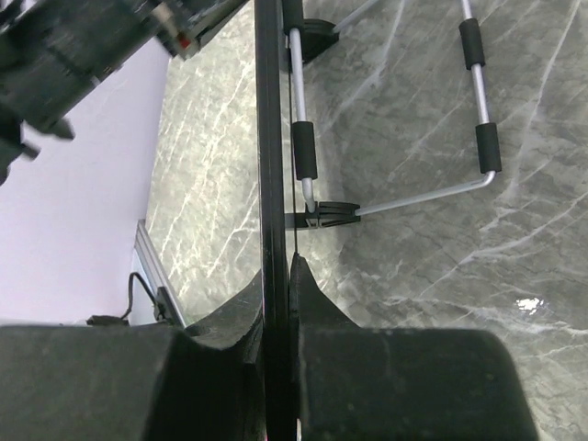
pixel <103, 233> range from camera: 30 inches
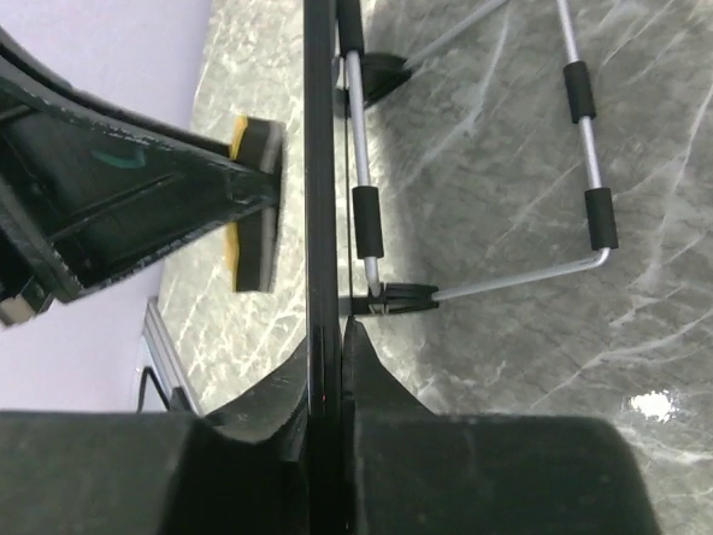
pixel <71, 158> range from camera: 6 inches
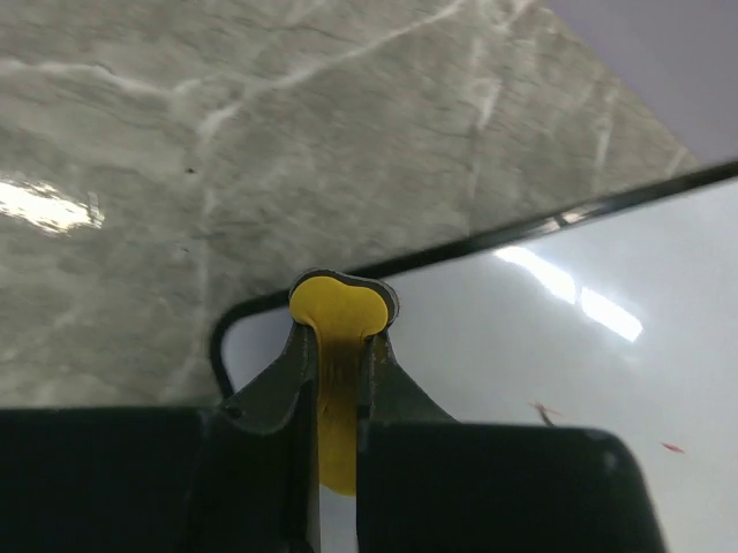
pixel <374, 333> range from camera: 5 inches
